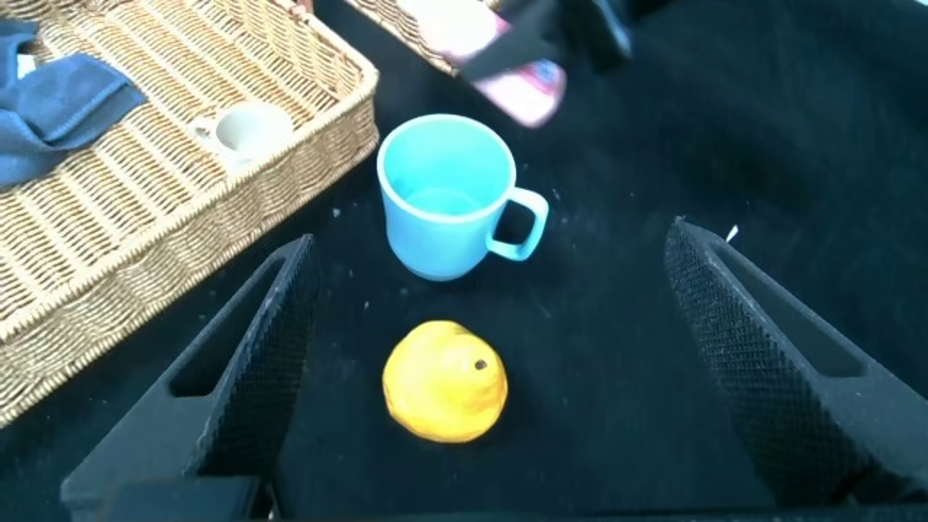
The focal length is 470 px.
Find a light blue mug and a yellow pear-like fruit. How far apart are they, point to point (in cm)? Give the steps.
Light blue mug: at (445, 164), depth ≈ 32.1 cm
Yellow pear-like fruit: at (445, 386), depth ≈ 24.1 cm
Difference across the image ≈ 13.0 cm
Depth difference = 32.1 - 24.1 = 8.0 cm
Total distance = sqrt(difference across the image^2 + depth difference^2) = sqrt(13.0^2 + 8.0^2) = 15.3 cm
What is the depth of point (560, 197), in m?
0.387
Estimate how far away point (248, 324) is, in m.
0.086
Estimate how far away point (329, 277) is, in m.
0.334
